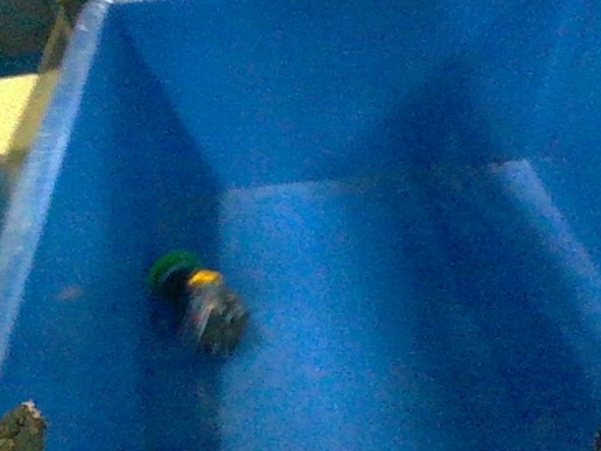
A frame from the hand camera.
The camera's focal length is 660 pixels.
Could you figure out which of the spot at (310,382) and the spot at (185,145) is farther away? Format: JSON

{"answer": "spot at (185,145)"}

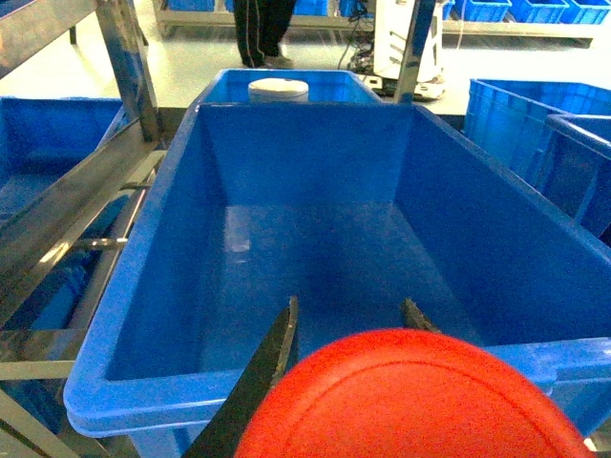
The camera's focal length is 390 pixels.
Could you figure out which of the white round container at (278,90) and the spot at (425,244) is farther away? Format: JSON

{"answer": "white round container at (278,90)"}

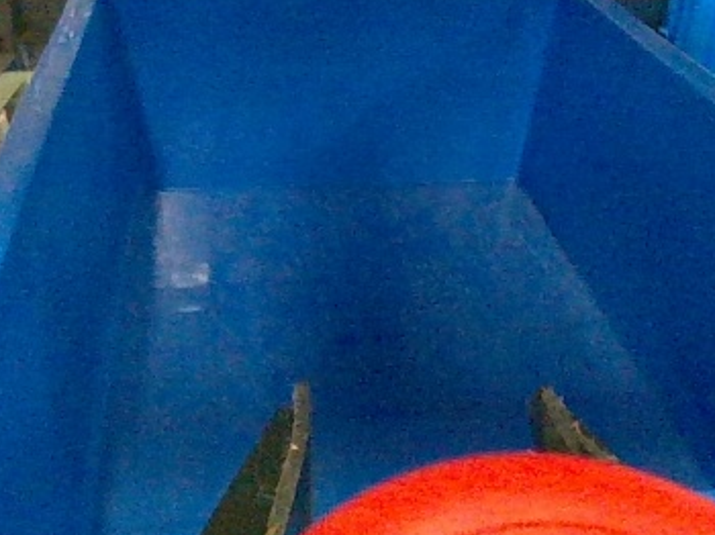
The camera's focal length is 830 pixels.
Could you figure out which of the spot at (313,368) and the spot at (566,3) is farther away? Format: JSON

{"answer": "spot at (566,3)"}

